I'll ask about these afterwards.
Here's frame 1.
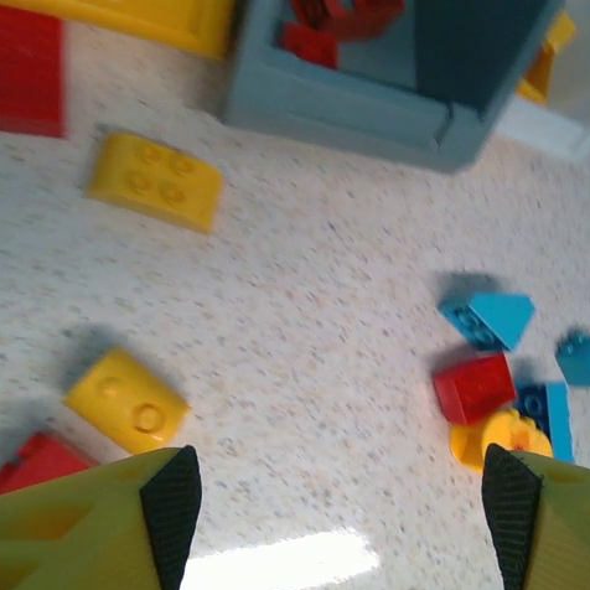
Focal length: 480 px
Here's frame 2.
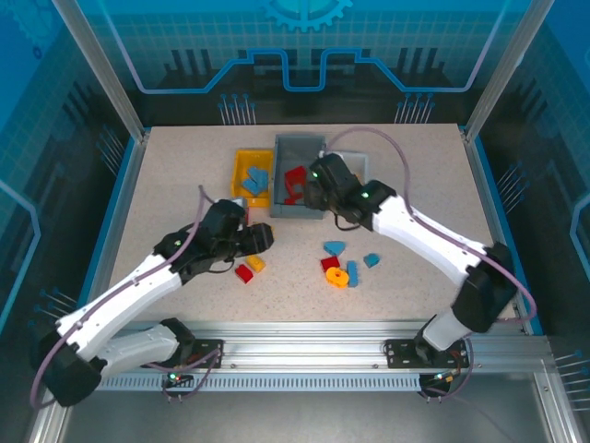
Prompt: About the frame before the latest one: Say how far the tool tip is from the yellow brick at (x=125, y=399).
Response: 14.8 centimeters.

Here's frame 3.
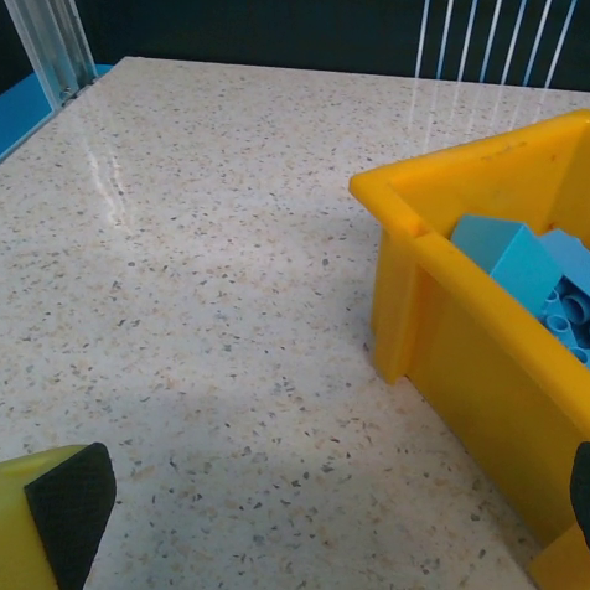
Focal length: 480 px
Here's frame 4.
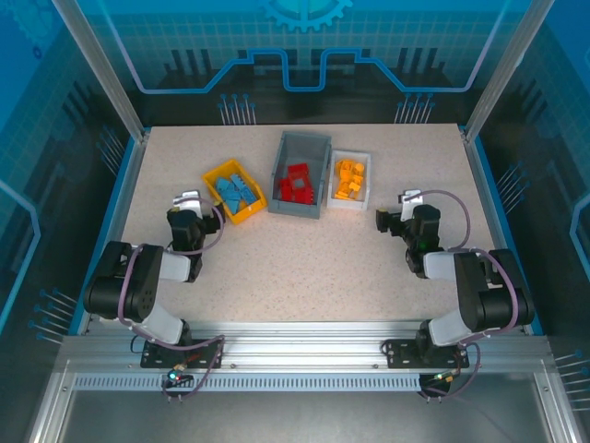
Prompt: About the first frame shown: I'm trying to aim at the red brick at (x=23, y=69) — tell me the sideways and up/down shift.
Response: Left by 14.5 centimeters / up by 6.7 centimeters.

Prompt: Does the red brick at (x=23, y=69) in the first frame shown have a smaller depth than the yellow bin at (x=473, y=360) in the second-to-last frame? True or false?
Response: False.

